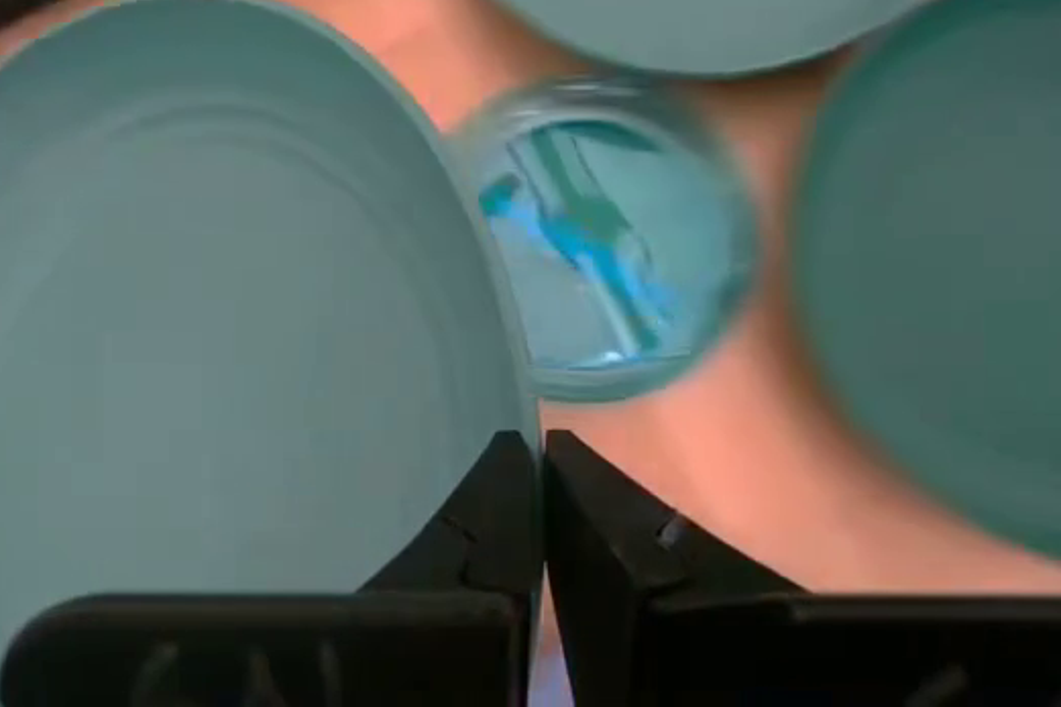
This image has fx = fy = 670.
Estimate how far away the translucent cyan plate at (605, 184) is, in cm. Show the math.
True size: about 15.1 cm
Edge pixels: (574, 82), (668, 379)
Size in pixels = sqrt((668 - 574)^2 + (379 - 82)^2) = 312 px
Distance = focal length * true size / size in pixels = 670 * 15.1 / 312 = 32.4 cm
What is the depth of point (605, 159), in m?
0.316
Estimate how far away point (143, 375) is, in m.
0.171
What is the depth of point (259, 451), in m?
0.156
